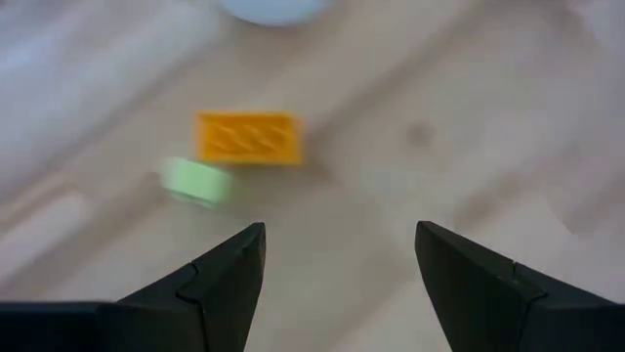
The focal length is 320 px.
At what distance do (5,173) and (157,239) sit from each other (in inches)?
4.58

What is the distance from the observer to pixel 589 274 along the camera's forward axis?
22.3 centimetres

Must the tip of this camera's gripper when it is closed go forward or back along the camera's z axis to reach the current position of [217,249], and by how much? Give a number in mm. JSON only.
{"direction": "back", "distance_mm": 27}

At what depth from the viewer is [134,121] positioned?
22.3cm

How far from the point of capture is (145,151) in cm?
22.2

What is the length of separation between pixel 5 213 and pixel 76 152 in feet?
0.21

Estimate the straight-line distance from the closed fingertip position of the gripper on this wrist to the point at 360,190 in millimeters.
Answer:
117

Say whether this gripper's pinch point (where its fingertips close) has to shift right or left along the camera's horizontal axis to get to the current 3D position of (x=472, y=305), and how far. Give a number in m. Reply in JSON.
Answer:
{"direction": "right", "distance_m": 0.027}

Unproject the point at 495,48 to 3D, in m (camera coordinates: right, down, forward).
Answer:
(0.135, -0.097, 0.234)

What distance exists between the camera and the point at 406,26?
0.23 m

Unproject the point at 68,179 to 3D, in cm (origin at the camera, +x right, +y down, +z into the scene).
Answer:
(-17.2, 0.0, 21.9)

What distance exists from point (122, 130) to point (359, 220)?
0.588ft

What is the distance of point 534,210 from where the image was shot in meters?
0.23

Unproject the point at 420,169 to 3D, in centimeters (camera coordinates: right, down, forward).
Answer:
(7.5, -0.7, 22.6)

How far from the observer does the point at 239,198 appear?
0.22m

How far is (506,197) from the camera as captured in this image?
22.6cm

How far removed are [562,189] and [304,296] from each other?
0.20 meters

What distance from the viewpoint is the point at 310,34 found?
9.11 inches

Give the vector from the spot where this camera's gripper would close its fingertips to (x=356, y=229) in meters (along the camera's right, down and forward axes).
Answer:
(0.019, 0.016, 0.112)

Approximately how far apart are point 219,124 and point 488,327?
179 mm

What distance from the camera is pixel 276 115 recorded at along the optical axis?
20.2cm

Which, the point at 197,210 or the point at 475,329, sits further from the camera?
the point at 197,210

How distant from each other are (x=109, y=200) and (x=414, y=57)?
0.24 meters

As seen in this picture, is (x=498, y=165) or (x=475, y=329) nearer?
(x=475, y=329)
